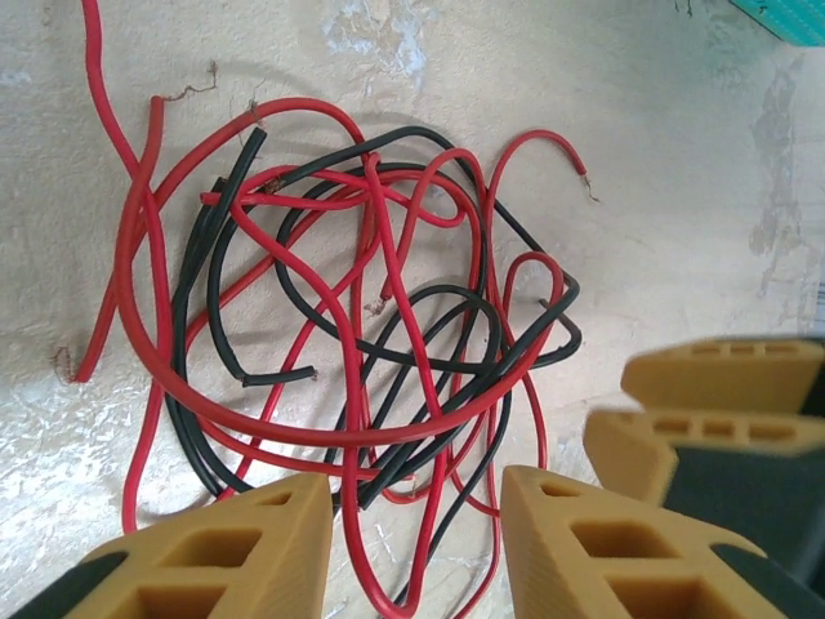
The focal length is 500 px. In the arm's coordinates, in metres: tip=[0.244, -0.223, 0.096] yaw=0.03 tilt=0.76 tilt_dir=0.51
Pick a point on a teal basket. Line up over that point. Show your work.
Teal basket: at (792, 29)
Going straight down, the gripper lands at: (243, 391)
Offset right in the picture ≈ 0.379 m
Offset up in the picture ≈ 0.192 m
Picture right, in the arm's axes = (cos(yaw), sin(yaw)) = (cos(0.03), sin(0.03)) = (1.000, 0.030)
Picture up, in the arm's axes = (-sin(yaw), cos(yaw)) = (-0.030, 1.000)
Move = offset right × picture right + offset up × picture up = 0.379 × (1.000, 0.030) + 0.192 × (-0.030, 1.000) = (0.373, 0.203) m
New position = tip + move = (0.244, -0.223) + (0.373, 0.203) = (0.617, -0.020) m
Distance to move = √(0.373² + 0.203²) = 0.425 m
Lined up already (within 0.02 m)? 0.425 ≥ 0.02, so no
